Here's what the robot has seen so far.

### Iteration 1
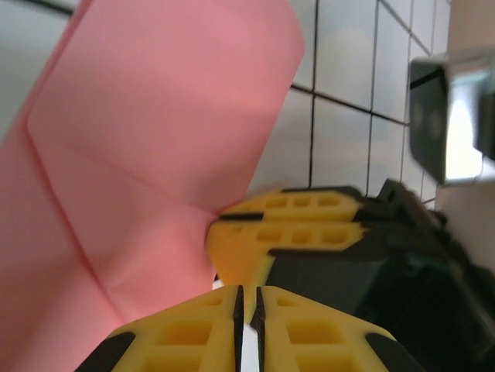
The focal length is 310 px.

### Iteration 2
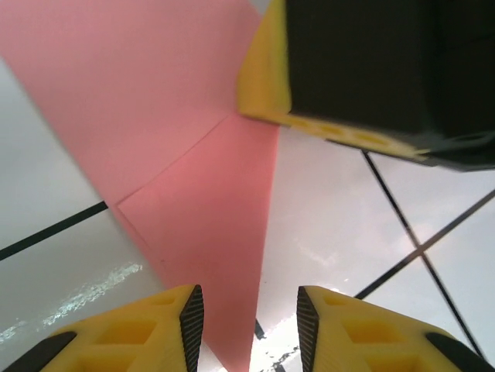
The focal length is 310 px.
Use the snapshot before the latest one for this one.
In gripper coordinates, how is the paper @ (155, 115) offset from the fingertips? 0.036m left; 0.045m up; 0.049m forward.

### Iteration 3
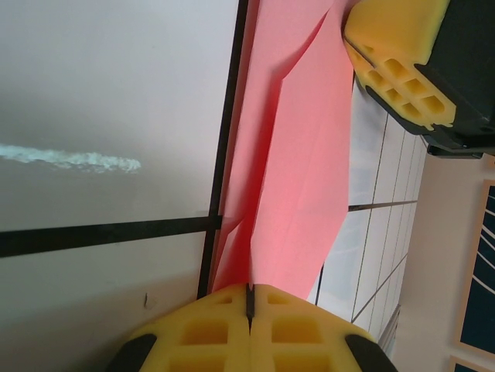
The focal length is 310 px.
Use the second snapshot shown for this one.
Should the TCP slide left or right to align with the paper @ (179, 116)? Left.
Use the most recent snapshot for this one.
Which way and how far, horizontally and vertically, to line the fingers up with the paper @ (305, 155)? 0.022m right; 0.030m up.
